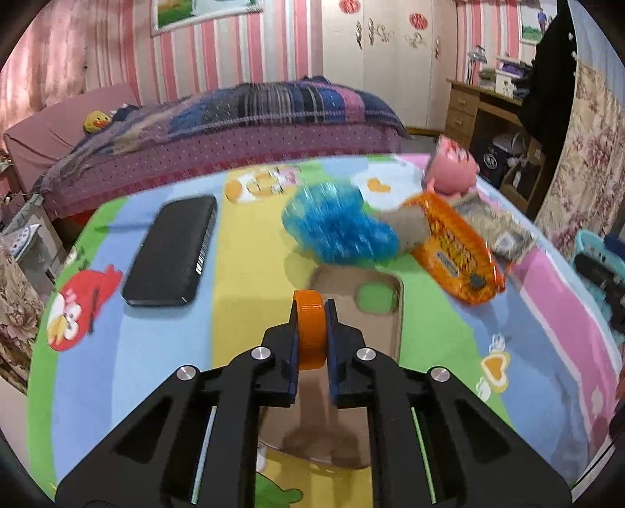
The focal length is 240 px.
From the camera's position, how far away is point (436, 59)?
174.8 centimetres

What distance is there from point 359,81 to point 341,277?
2412mm

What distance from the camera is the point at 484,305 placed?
0.559 ft

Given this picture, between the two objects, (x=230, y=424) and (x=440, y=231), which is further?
(x=440, y=231)

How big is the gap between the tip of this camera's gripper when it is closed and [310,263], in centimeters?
8.7

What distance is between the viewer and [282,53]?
2.053 m

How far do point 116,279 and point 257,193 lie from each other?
7.99 inches

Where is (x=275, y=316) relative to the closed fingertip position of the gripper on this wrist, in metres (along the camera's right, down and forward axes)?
(-0.028, 0.016, 0.045)

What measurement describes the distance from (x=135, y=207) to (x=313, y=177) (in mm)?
277

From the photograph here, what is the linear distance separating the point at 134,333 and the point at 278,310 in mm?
131

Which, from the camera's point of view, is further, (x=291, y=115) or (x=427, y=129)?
(x=427, y=129)

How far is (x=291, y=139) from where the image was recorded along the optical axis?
92.1 cm

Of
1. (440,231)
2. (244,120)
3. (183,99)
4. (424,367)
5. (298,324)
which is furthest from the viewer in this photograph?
(183,99)

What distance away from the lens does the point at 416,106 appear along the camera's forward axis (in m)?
2.123

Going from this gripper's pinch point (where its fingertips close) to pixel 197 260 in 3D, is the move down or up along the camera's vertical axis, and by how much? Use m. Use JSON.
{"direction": "up", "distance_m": 0.024}

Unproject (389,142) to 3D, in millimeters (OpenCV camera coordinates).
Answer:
(337, -465, 956)

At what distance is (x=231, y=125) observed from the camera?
0.838 m

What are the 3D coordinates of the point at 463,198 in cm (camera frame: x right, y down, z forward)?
(20.4, -6.8, 27.7)

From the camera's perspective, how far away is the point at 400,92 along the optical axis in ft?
6.578

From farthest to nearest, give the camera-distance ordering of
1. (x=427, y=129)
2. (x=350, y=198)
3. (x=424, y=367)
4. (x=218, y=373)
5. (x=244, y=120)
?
(x=427, y=129) > (x=244, y=120) > (x=350, y=198) > (x=424, y=367) > (x=218, y=373)

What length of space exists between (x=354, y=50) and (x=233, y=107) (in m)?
1.685

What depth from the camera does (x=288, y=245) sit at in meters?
0.232

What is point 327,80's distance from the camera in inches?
71.72

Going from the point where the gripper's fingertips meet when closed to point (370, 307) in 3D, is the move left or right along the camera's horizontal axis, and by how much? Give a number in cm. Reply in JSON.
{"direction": "right", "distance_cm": 4.5}

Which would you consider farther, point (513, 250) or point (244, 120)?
point (244, 120)

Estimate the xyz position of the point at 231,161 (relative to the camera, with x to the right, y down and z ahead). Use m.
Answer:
(-0.344, -0.368, 0.932)

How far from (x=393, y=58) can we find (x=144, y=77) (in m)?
2.819
